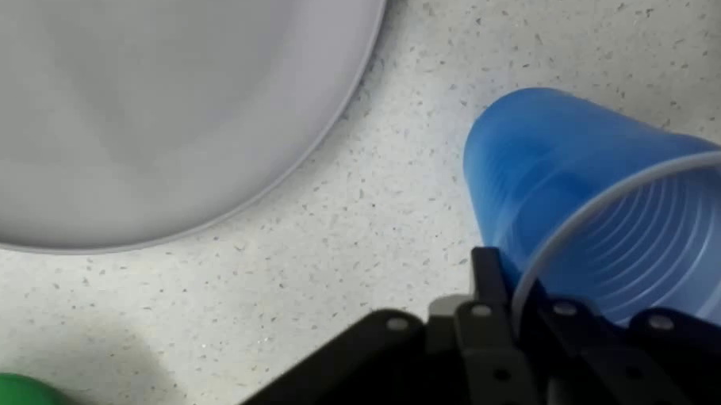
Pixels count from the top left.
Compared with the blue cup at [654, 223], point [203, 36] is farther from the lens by 45 millimetres.
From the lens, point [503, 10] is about 251 millimetres away.
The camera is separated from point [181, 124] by 255 millimetres.
